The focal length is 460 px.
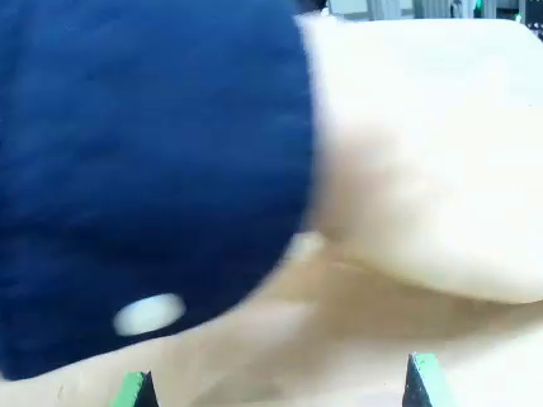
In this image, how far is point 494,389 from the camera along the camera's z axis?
0.821 feet

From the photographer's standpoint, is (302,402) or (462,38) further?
(462,38)

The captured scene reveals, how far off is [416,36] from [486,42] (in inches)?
4.02

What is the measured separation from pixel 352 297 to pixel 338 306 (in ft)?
0.043

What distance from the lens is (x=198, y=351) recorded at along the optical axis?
0.288 metres

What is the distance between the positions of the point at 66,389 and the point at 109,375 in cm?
3.2

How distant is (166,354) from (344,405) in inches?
4.74

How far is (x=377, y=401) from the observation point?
254 mm

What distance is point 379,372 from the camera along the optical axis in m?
0.270

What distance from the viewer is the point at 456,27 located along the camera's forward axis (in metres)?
0.630

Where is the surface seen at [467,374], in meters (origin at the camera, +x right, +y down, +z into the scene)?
(0.125, 0.105, 0.259)

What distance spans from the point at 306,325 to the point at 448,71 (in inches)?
14.80

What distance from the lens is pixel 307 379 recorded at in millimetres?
266

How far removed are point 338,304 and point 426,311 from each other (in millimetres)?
63

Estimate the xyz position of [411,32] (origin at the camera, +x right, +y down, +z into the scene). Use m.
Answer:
(0.209, -0.254, 0.631)

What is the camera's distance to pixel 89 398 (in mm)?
262

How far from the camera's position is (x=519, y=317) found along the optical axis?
0.945 feet

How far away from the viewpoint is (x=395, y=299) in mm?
313

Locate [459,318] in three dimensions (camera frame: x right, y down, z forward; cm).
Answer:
(13.1, 7.7, 29.4)
